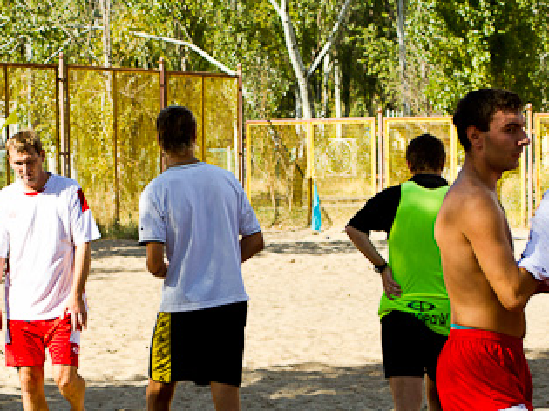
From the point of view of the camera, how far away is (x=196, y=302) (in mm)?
5897

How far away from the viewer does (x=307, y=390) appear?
9524 millimetres

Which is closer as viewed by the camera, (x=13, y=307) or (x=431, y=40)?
(x=13, y=307)

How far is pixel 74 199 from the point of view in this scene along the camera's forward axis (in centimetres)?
690

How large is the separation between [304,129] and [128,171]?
24.6 ft

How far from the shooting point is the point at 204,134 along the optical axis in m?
26.9

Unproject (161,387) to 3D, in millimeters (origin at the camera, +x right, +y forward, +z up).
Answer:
(-553, 6013, -889)

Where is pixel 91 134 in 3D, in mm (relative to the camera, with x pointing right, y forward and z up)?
(-3697, 24894, 1426)

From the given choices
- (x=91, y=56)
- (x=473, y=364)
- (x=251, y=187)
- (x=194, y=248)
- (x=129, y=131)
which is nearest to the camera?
(x=473, y=364)

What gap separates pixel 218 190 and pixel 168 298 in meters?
0.58

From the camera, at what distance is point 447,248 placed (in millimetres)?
3960

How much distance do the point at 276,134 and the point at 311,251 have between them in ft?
31.1

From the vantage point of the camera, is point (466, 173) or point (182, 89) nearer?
point (466, 173)

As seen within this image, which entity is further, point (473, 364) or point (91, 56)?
point (91, 56)

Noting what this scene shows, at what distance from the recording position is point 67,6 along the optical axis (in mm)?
37002

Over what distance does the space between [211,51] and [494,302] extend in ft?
134

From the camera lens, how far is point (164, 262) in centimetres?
599

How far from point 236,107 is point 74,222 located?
21.8 m

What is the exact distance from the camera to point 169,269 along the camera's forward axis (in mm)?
5988

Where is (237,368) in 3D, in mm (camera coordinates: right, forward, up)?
(-175, 5905, -779)

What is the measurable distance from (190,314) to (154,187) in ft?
2.10

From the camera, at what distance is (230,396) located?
588 centimetres

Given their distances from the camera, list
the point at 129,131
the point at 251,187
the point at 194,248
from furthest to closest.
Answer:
the point at 251,187
the point at 129,131
the point at 194,248
